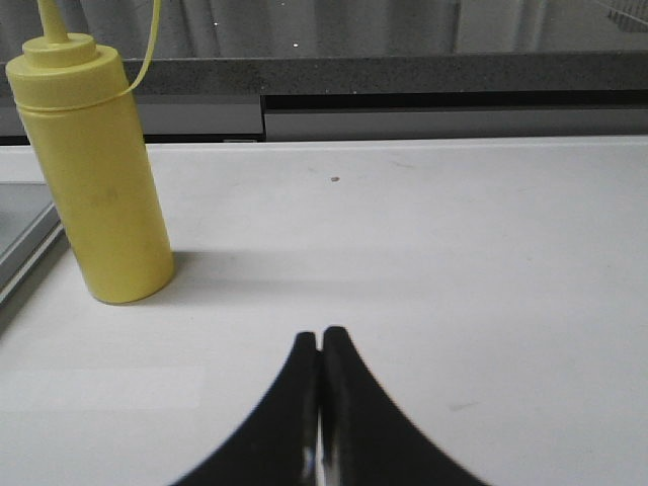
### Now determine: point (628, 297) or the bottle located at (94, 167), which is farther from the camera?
point (628, 297)

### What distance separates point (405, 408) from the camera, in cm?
27.8

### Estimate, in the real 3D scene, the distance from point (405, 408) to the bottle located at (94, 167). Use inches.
8.9

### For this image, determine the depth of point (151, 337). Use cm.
32.7

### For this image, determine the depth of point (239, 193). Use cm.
48.1

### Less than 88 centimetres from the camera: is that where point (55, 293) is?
yep

